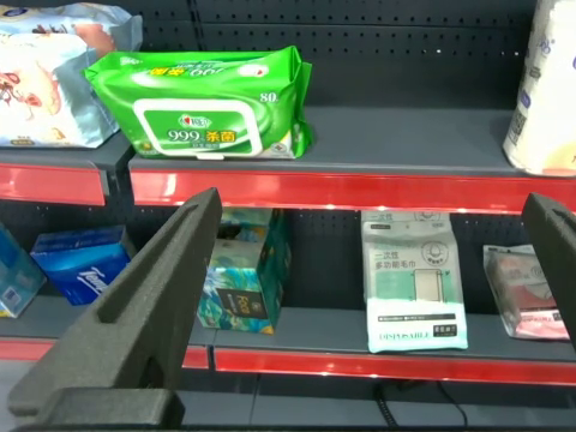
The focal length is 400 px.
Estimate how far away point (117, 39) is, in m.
0.46
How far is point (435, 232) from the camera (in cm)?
74.0
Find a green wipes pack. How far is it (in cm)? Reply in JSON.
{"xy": [208, 106], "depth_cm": 36.5}
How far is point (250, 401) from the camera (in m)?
0.95
